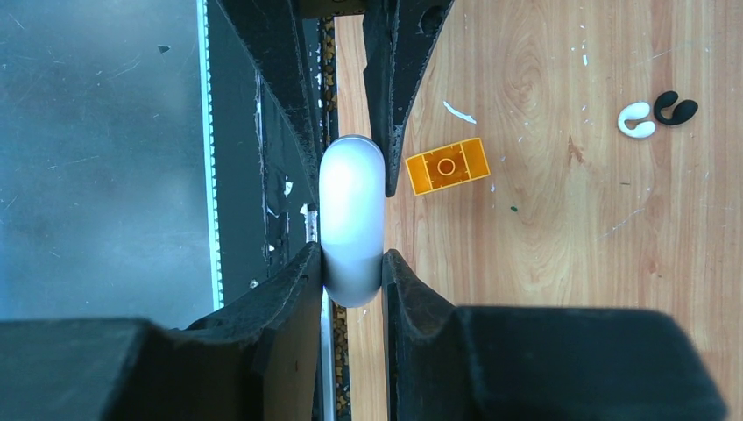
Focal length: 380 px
(1) The gripper is over the earbud at (684, 110) and must go to the orange block at (449, 166). Which way across the image should it move, left or right?
Solution: Left
(2) Switching this landscape shot to portrait by rotating it 90 degrees to the left, is the earbud at (684, 110) above or below the orange block at (449, 166)?
Solution: Above
